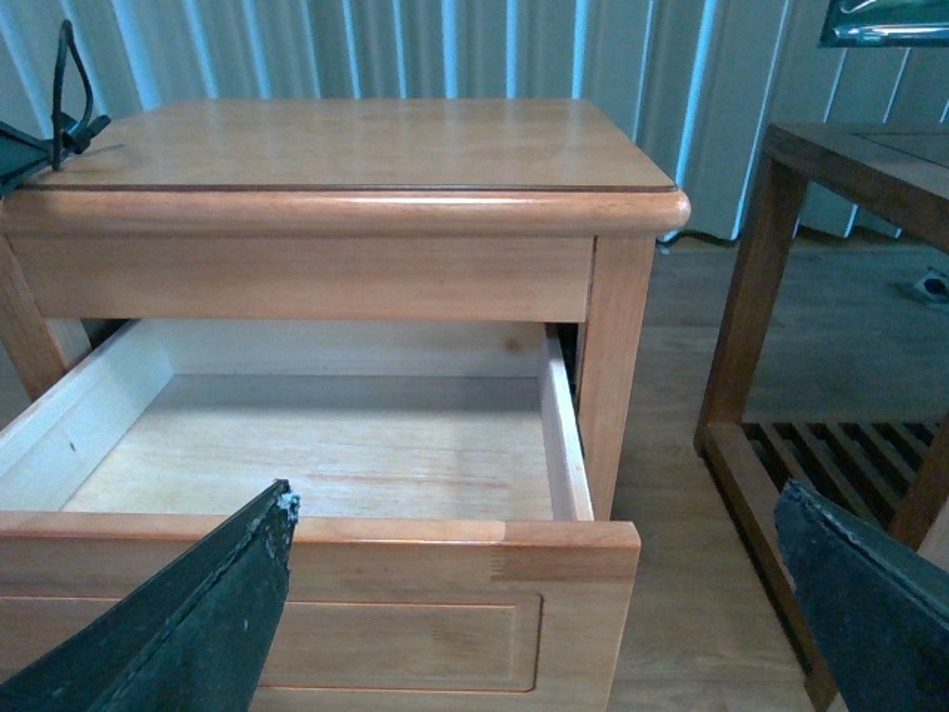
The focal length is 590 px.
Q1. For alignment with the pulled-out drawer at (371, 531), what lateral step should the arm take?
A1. 5.2 centimetres to the left.

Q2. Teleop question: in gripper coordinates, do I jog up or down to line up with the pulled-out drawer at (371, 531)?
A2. Down.

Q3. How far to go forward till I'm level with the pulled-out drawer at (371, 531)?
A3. 10.2 centimetres.

